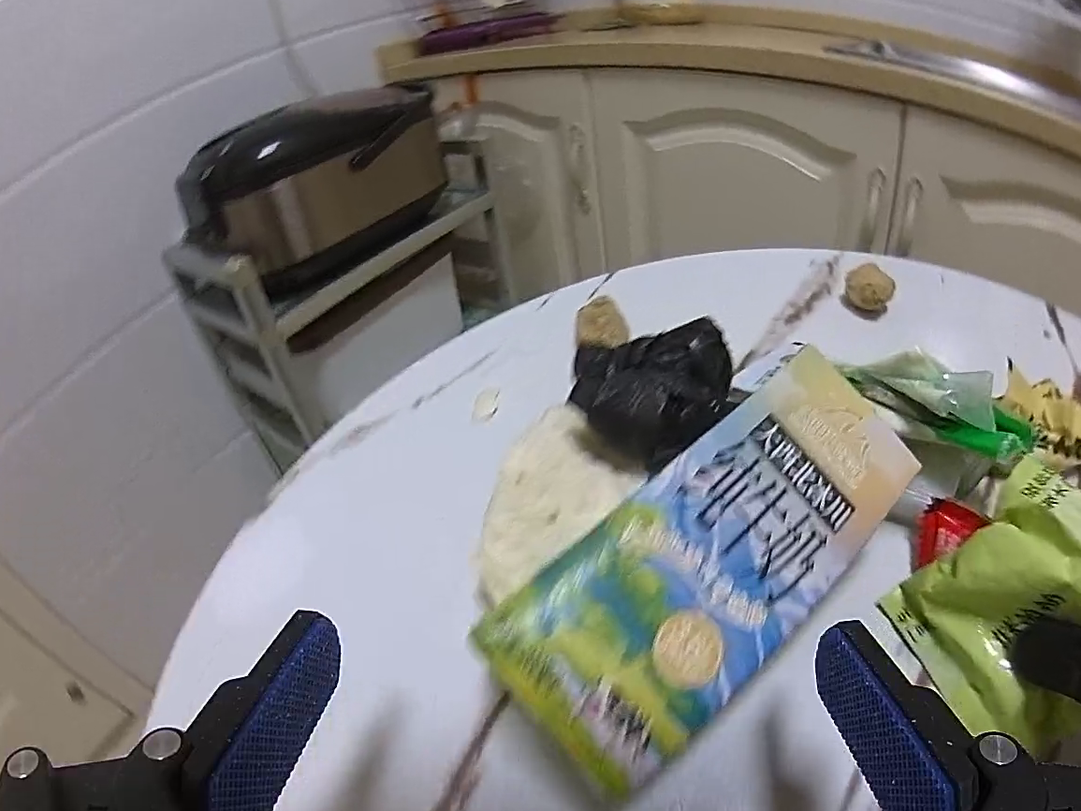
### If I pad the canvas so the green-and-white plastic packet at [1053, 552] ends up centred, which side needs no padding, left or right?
Left

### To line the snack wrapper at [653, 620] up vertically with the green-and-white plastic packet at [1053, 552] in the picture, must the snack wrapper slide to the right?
Yes

